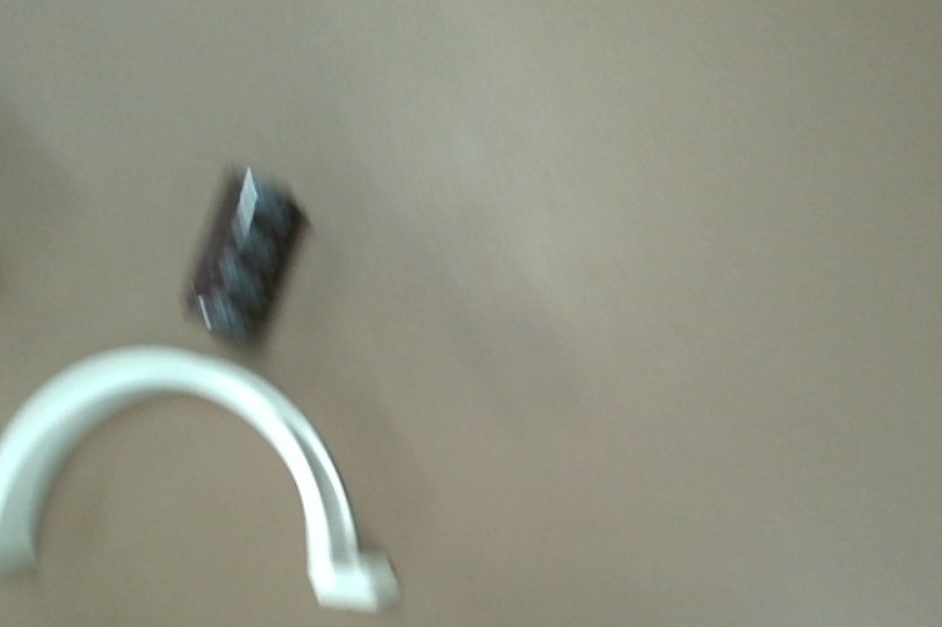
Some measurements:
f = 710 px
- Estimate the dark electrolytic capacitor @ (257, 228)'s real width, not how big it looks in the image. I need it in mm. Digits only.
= 34
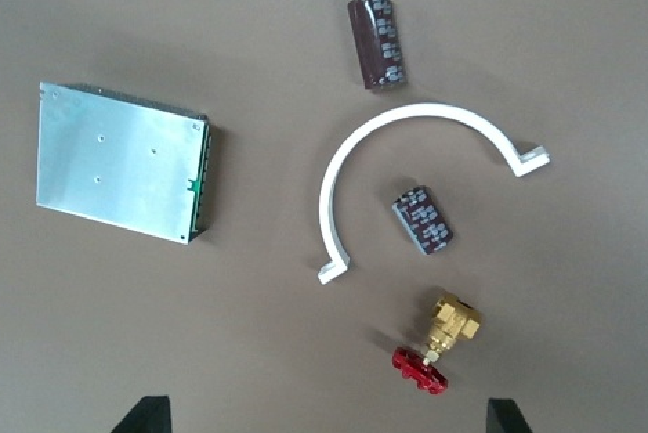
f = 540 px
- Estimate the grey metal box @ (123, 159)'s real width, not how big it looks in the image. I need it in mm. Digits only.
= 133
